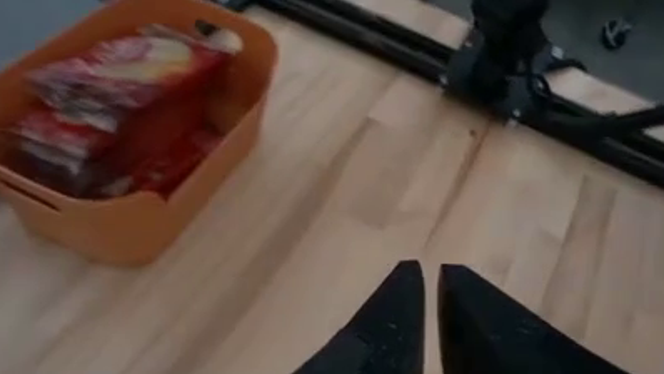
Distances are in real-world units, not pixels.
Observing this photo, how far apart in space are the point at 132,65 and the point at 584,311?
0.518 metres

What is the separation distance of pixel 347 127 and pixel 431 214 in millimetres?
157

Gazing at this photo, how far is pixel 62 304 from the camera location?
1.580 ft

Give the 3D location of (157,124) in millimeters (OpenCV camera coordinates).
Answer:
(-165, -60, 537)

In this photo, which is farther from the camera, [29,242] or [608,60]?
[608,60]

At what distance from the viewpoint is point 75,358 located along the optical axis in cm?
45.4

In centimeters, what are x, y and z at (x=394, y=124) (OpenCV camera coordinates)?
(8.1, -8.0, 69.0)

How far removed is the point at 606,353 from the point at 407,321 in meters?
0.534

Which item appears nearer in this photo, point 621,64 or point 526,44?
point 526,44

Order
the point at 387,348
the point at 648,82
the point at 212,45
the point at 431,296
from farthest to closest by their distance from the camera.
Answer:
the point at 648,82
the point at 212,45
the point at 431,296
the point at 387,348

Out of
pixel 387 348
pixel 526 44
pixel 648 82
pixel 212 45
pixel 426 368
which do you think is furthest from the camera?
pixel 648 82

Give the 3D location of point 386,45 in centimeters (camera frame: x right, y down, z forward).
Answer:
(7.9, -20.2, 77.4)

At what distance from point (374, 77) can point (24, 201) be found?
44.8cm

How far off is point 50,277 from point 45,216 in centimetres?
6.3

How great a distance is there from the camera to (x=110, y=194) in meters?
0.495

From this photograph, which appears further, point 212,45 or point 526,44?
point 526,44

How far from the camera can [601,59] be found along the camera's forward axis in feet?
8.230

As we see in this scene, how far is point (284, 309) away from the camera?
19.87 inches

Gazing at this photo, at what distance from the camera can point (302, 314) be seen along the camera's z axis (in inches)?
19.82

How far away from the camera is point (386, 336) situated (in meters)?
0.071

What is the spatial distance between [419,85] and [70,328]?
51.1 centimetres

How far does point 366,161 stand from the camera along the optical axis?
0.641 metres

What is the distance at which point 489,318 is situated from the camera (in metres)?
0.077
